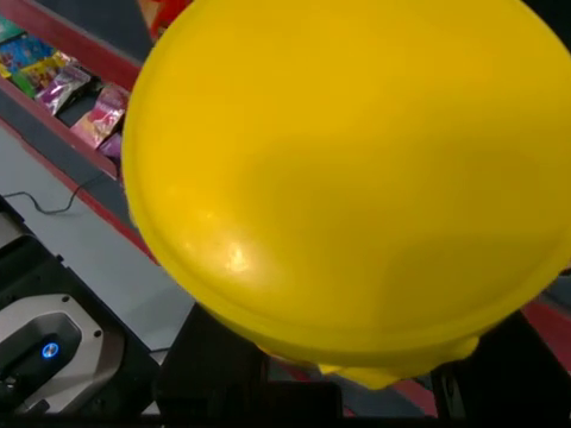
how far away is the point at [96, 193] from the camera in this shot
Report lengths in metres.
About 1.382 m from the camera.

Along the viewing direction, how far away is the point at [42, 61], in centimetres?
110.6 cm, roughly.

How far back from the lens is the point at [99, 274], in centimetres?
It's roughly 135.1 cm from the lens.

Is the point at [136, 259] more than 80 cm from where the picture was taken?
Yes.

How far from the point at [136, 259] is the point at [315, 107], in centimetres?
Best guess: 138.4 cm.

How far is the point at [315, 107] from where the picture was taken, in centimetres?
About 6.8 cm from the camera.

